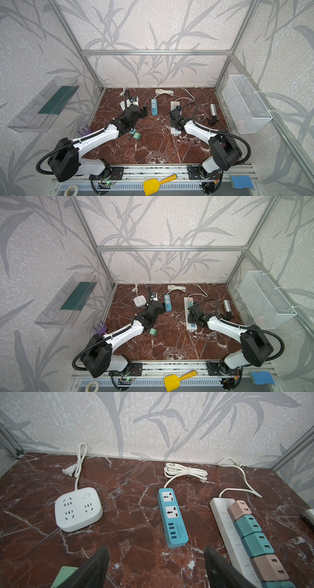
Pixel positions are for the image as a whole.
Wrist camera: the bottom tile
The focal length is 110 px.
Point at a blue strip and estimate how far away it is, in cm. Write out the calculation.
Pixel: (172, 521)
Opposite edges: (166, 488), (179, 546)
Apparent size = √((179 - 166)² + (546 - 488)²) = 59 px
True size ≈ 16.1 cm
Depth = focal length × true size / apparent size = 110 × 16.1 / 59 = 30.0 cm
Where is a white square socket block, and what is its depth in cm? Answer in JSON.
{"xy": [78, 509], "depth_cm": 27.8}
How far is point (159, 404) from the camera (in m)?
0.372
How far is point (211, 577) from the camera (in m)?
0.082
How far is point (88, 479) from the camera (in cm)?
37.6
